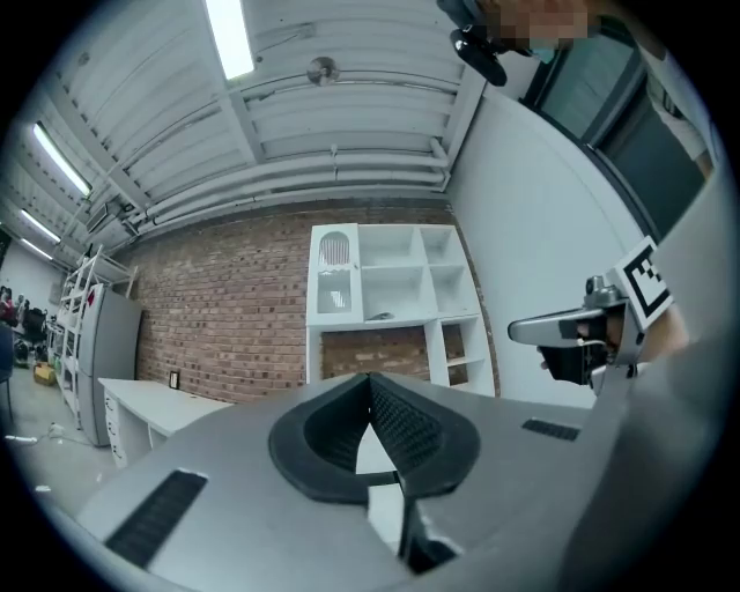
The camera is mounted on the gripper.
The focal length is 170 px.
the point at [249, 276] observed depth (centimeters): 128.9
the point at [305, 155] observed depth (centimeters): 144.1
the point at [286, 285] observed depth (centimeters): 128.6
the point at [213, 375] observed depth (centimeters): 99.5
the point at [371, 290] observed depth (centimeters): 124.1
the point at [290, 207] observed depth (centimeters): 157.6
